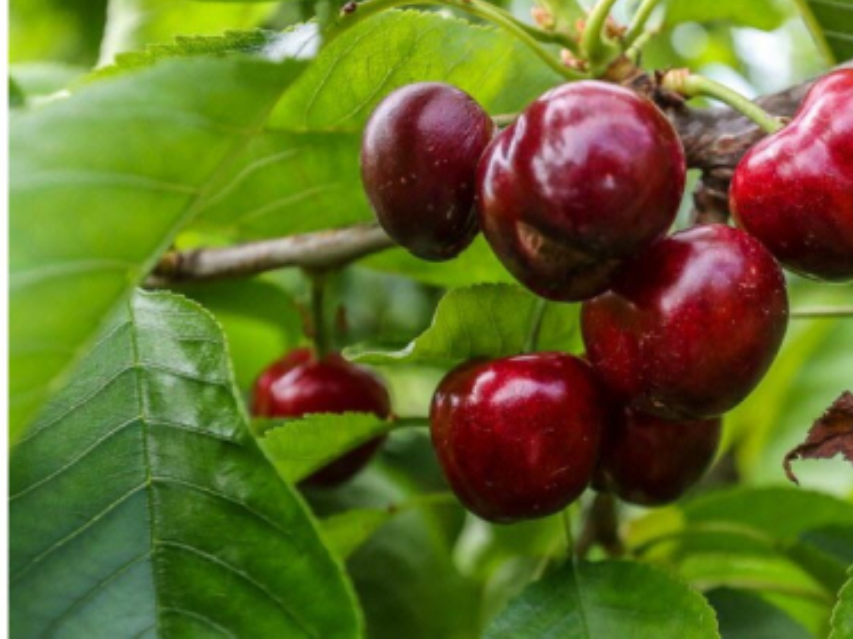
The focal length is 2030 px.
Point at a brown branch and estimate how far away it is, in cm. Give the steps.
Position in the image: (270, 256)
Edges: (149, 277), (391, 240)
Size in pixels = √((391 − 149)² + (277 − 240)²) = 245 px
Physical size ≈ 3.7 cm
Distance = focal length × physical size / size in pixels = 2030 × 3.7 / 245 = 30.7 cm
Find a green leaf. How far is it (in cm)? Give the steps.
Position in the image: (106, 174)
Edges: (10, 434), (210, 60)
Size in pixels = √((210 − 10)² + (434 − 60)²) = 424 px
Physical size ≈ 4.3 cm
Distance = focal length × physical size / size in pixels = 2030 × 4.3 / 424 = 20.6 cm
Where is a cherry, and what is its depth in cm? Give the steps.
Position in the image: (580, 188)
Edges: (514, 274), (646, 99)
Size in pixels = √((646 − 514)² + (274 − 99)²) = 219 px
Physical size ≈ 2.4 cm
Distance = focal length × physical size / size in pixels = 2030 × 2.4 / 219 = 22.2 cm
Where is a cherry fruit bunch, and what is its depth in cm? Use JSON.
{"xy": [621, 274], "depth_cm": 23.2}
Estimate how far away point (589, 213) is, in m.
0.22
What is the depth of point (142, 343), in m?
0.25
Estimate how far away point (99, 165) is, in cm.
20.7
